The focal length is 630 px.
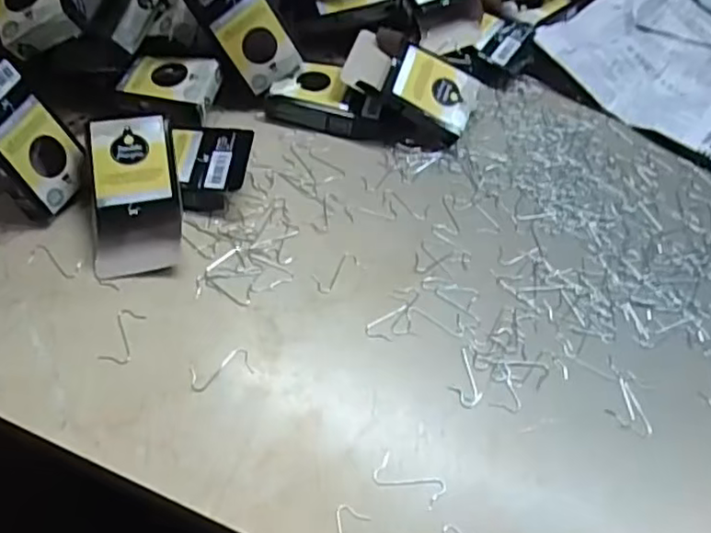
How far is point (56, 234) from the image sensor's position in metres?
0.401

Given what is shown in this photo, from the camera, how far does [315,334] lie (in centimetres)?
37.1

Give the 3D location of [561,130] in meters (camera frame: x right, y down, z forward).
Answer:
(0.163, -0.107, 0.507)

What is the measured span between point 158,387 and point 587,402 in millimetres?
239

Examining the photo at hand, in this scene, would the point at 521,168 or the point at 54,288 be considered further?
the point at 521,168

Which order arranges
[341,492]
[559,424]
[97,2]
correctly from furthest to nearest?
[97,2]
[559,424]
[341,492]

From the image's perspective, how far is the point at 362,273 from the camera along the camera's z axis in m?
0.404

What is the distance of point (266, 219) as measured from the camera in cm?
42.3

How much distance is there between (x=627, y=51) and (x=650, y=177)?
128 mm

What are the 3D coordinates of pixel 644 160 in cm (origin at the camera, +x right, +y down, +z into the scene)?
(22.1, -8.1, 49.1)

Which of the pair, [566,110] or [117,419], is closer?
[117,419]

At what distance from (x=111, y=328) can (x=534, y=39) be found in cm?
40.4

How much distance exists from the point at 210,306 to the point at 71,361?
82 millimetres

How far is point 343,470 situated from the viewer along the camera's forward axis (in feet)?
1.065

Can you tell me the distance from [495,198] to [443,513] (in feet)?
0.747

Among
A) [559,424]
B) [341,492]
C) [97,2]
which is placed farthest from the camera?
[97,2]

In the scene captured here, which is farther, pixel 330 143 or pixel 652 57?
pixel 652 57

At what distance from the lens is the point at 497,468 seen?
1.097 ft

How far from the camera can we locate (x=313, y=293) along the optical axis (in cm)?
39.0

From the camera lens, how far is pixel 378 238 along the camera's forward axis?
1.387 feet

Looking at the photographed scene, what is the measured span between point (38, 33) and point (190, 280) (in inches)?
7.20

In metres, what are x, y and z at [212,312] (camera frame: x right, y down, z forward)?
(-0.086, 0.028, 0.375)

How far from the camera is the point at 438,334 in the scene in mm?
382
